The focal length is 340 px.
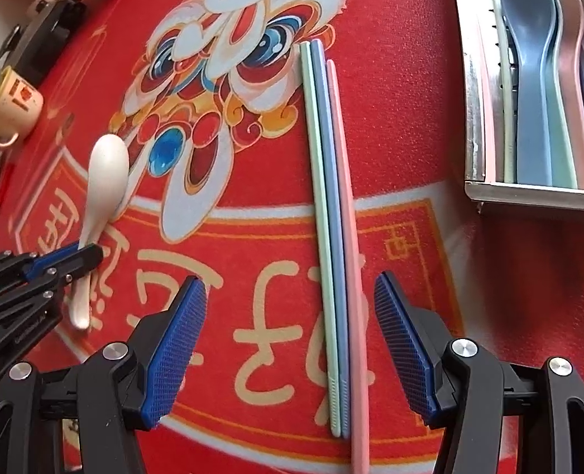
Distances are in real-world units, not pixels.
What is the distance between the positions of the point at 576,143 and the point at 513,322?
0.270ft

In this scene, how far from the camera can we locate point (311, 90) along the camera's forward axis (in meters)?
0.185

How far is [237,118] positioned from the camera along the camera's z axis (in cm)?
21.0

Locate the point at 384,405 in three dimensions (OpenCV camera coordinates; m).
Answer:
(0.041, 0.076, 0.136)

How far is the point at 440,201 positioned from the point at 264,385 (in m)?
0.122

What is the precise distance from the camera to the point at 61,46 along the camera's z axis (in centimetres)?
42.8

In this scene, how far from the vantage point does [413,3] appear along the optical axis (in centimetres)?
17.8

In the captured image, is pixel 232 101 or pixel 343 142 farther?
pixel 232 101

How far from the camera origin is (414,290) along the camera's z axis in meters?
0.144

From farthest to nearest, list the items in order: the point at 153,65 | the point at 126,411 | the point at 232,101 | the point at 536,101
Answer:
the point at 153,65 > the point at 232,101 > the point at 536,101 > the point at 126,411

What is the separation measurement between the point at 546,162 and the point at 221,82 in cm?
21.1

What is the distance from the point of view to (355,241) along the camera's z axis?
6.18 inches

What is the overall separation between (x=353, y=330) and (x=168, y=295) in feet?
0.375

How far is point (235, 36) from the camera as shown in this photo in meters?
0.236

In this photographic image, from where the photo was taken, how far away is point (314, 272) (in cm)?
16.5

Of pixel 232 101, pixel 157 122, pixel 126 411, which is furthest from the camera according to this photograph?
pixel 157 122

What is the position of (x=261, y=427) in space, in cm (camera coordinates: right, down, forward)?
(-1.5, 9.7, 15.5)

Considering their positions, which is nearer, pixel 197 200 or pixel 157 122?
pixel 197 200

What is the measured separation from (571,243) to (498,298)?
4.4cm

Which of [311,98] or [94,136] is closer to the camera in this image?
[311,98]

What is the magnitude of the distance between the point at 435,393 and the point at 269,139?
16.5 centimetres

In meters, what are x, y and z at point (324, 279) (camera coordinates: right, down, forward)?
(0.015, 0.019, 0.157)

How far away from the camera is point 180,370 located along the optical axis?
0.091m
